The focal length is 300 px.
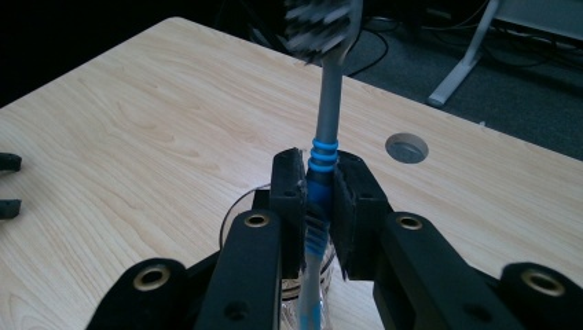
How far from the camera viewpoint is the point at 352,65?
62.47 inches

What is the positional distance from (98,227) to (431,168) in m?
0.374

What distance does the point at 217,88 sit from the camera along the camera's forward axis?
0.455m

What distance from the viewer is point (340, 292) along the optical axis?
26.3cm

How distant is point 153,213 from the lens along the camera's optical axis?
0.326 metres

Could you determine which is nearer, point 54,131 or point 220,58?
point 54,131

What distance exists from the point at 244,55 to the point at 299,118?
18.5 cm

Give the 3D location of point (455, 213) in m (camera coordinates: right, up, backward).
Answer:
(0.168, -0.050, -0.302)

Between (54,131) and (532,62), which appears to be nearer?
(54,131)

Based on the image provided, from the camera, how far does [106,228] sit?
320 mm

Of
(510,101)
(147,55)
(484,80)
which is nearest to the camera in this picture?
(147,55)

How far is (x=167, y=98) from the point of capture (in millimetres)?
450

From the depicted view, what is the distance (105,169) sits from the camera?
1.221 feet

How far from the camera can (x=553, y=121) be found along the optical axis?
4.145ft

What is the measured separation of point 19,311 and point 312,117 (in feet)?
1.198

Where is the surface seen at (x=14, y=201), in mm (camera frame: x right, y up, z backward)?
(-303, -40, -325)

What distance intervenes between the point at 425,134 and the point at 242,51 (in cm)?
32.9
